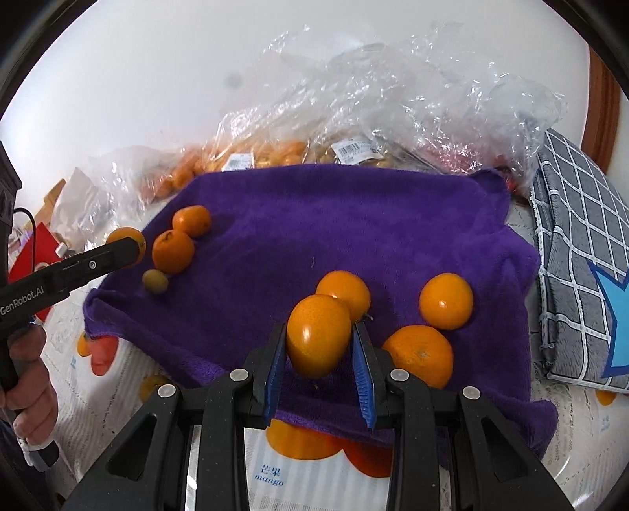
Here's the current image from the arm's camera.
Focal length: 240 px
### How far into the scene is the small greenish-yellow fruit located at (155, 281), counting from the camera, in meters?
0.175m, roughly.

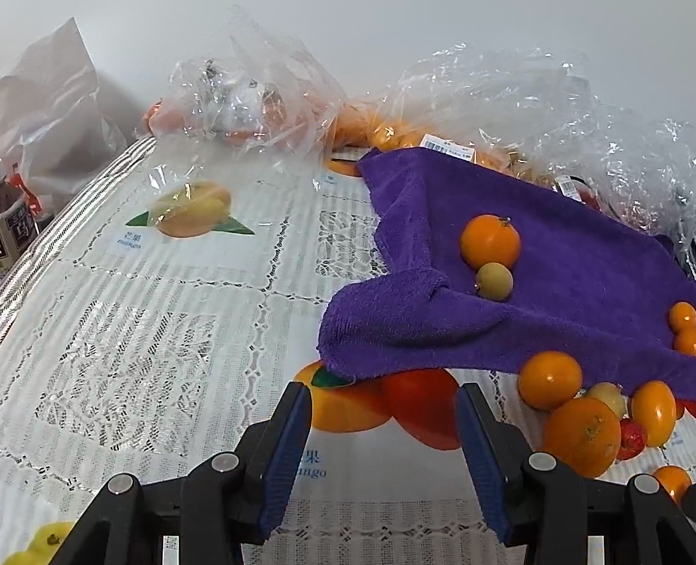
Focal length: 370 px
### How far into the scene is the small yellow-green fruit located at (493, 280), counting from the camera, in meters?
0.208m, roughly.

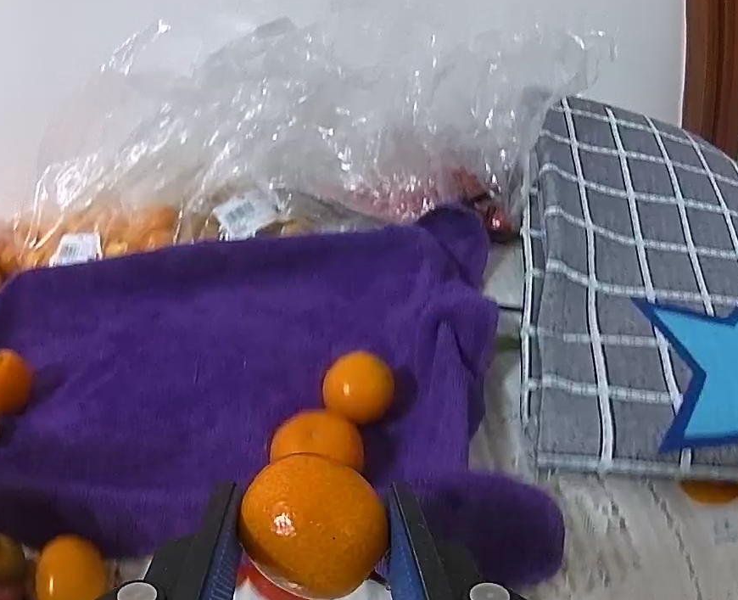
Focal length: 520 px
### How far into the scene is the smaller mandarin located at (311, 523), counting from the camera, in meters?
0.096m, roughly.

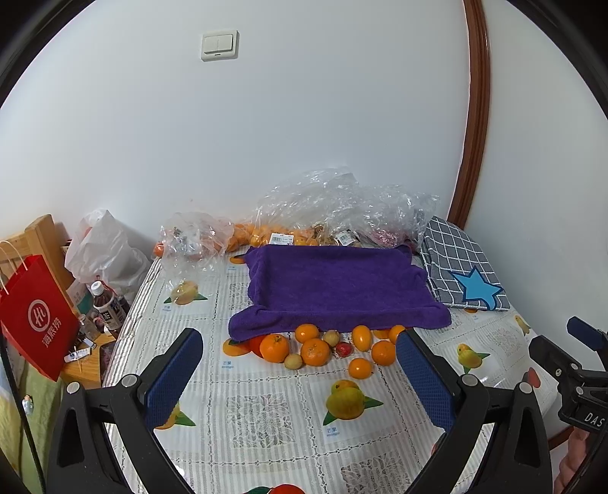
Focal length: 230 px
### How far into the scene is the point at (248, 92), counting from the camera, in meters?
0.454m, roughly.

